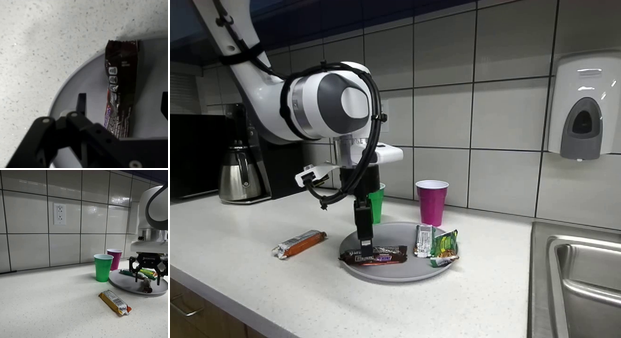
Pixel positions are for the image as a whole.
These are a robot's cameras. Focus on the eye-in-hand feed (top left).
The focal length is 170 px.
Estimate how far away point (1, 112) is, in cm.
22.2
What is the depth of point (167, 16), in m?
0.166
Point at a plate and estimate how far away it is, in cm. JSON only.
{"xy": [152, 123], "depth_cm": 21.1}
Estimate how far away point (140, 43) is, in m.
0.170
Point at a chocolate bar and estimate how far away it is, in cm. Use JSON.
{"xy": [121, 91], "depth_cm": 16.1}
